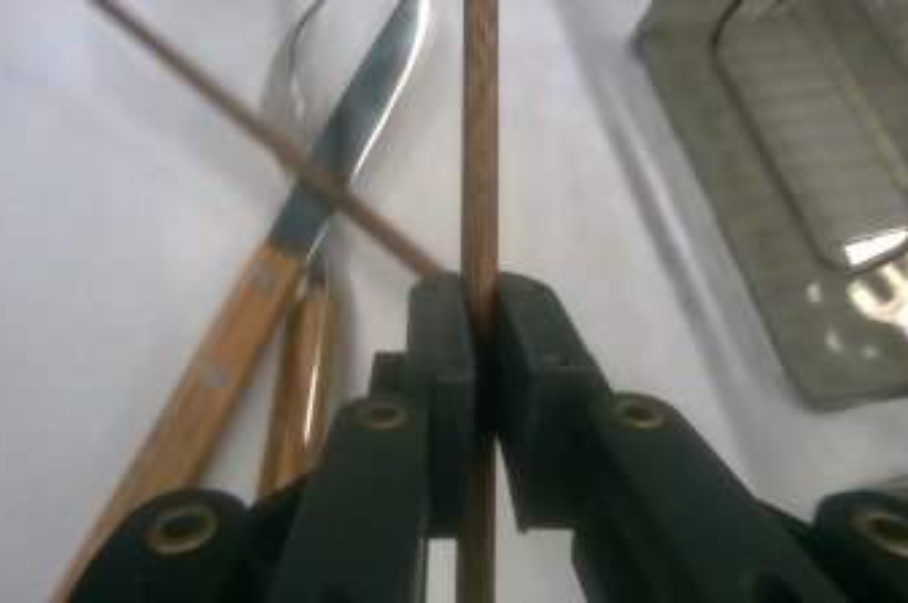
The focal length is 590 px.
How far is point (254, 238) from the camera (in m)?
0.169
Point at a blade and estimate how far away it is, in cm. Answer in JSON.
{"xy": [373, 92], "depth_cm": 17.4}
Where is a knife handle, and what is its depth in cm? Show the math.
Location: (171, 461)
Edge pixels: (161, 417), (212, 447)
Span in pixels = sqrt((212 - 161)^2 + (447 - 417)^2) = 59 px
Actual span ≈ 1.4 cm
Distance = focal length * actual span / span in pixels = 590 * 1.4 / 59 = 14.0 cm
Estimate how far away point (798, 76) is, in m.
0.226
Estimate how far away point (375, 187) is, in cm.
18.2
